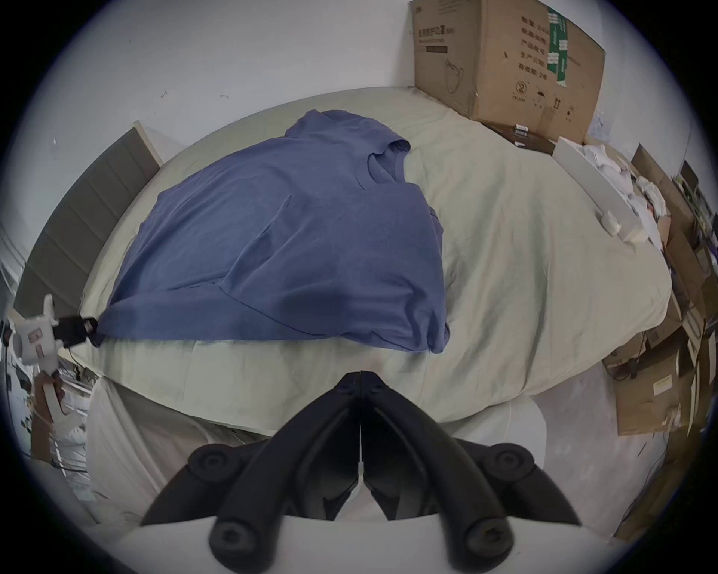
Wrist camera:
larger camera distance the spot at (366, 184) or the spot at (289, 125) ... The spot at (289, 125)
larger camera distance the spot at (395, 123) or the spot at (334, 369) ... The spot at (395, 123)
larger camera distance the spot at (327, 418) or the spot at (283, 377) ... The spot at (283, 377)
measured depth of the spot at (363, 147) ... 30.1 cm
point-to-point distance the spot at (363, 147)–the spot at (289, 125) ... 35.3 cm
